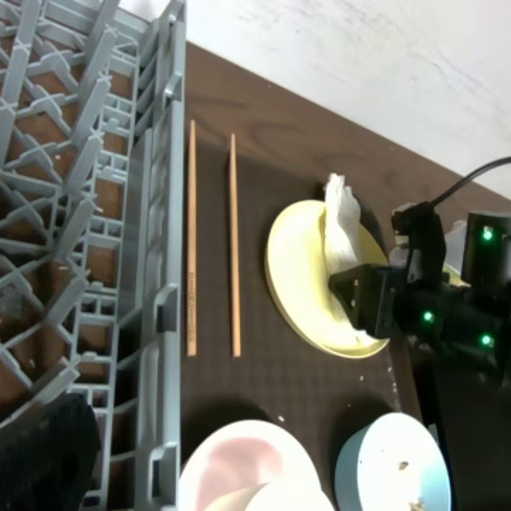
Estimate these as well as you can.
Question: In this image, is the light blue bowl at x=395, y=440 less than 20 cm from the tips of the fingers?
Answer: no

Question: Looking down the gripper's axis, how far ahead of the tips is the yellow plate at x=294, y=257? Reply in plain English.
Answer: Around 37.1 cm forward.

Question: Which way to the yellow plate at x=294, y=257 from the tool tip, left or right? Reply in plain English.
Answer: Left, no doubt.

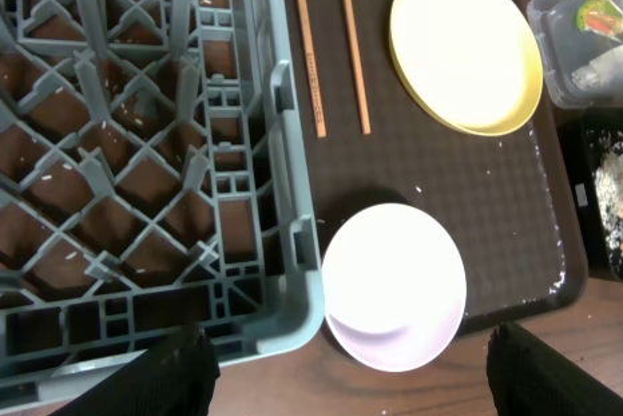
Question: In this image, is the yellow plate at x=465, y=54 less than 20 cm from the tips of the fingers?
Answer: no

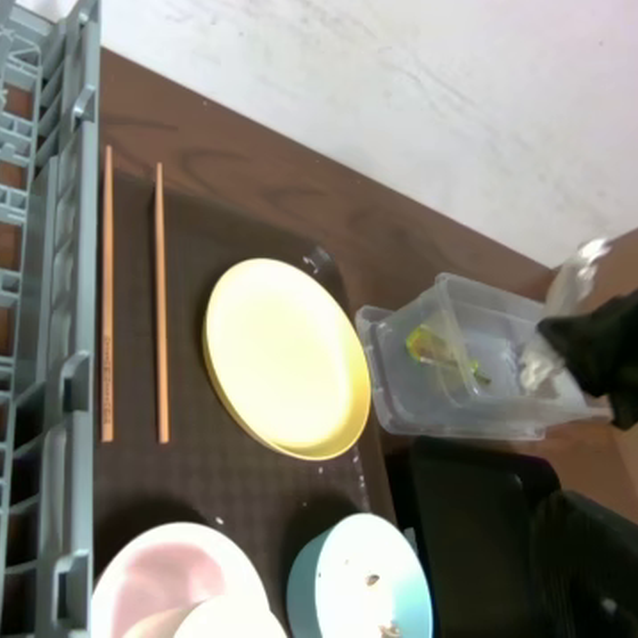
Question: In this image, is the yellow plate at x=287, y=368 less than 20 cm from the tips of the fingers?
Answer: no

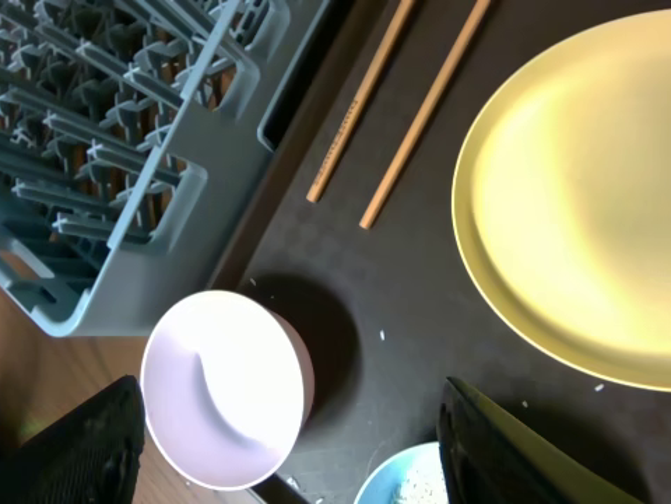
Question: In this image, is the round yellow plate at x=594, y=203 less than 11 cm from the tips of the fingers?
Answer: no

